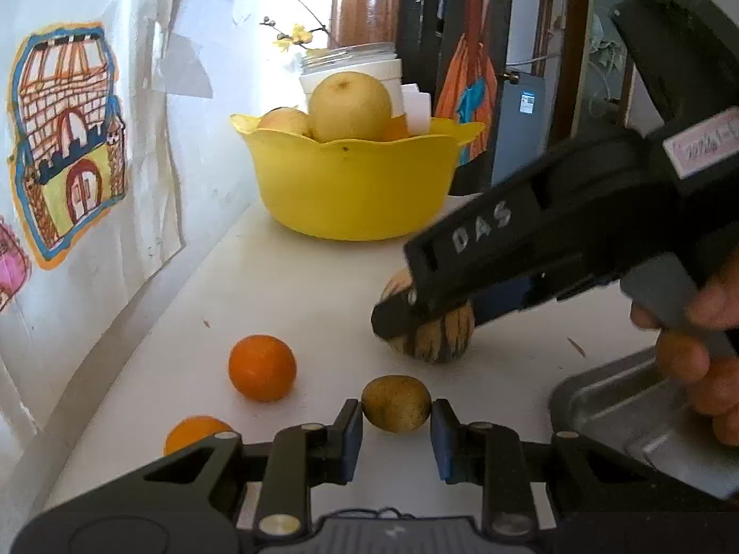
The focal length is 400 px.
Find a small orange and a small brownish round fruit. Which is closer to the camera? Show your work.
Small orange: pixel (263, 366), depth ≈ 16.9 cm
Small brownish round fruit: pixel (396, 402), depth ≈ 13.2 cm
Comparison: 13.2 < 16.9
Closer: small brownish round fruit
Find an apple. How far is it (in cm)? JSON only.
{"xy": [349, 106], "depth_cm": 21.3}
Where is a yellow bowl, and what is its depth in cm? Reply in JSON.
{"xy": [349, 188], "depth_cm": 26.3}
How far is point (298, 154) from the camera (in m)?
0.245
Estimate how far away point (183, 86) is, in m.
0.212
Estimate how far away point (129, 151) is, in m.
0.163
